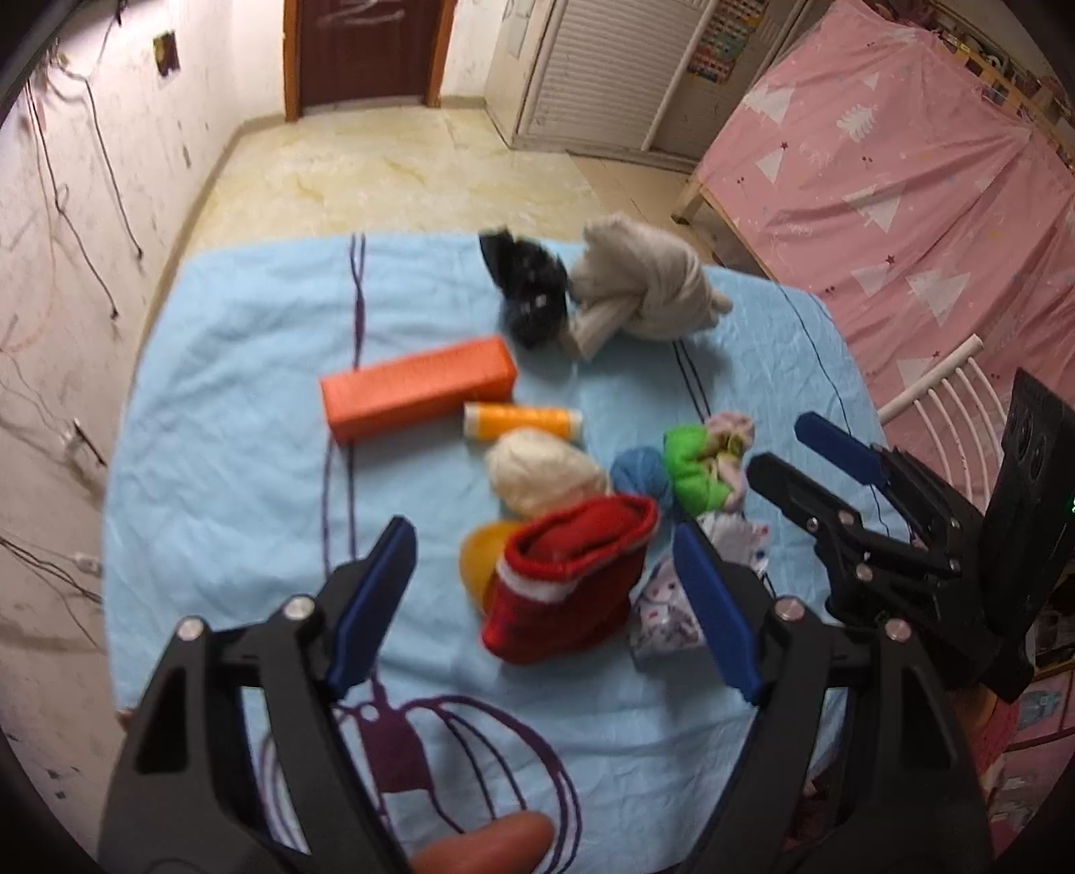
Tell me the distance between the camera and the light blue cloth at pixel (236, 404). No need to be exact. Spell it out.
Seventeen centimetres.
If I'm looking through this camera, how far away is the cream ball at pixel (545, 471)? No need to be exact. Spell it out.
Fifteen centimetres.
What's the depth to the blue yarn ball at pixel (639, 471)? No need to be exact. Spell it out.
Eighteen centimetres.
If I drew a straight line from the knotted beige knit cloth at pixel (646, 283) to the patterned wrapper at pixel (662, 609), how long would it be? No need to be exact. Spell it out.
Sixteen centimetres.
Compare the depth of the knotted beige knit cloth at pixel (646, 283) and the patterned wrapper; which is closer to the camera?
The patterned wrapper.
depth from camera for the orange box
No need to be exact. Spell it out.
Seventeen centimetres.
How far off is the black plastic bag from whoever took this picture? No need to be exact. Spell it out.
Twenty-one centimetres.
How far is the cream ball at pixel (545, 471) to the blue yarn ball at pixel (639, 471)? No need to be exact. Spell it out.
Five centimetres.
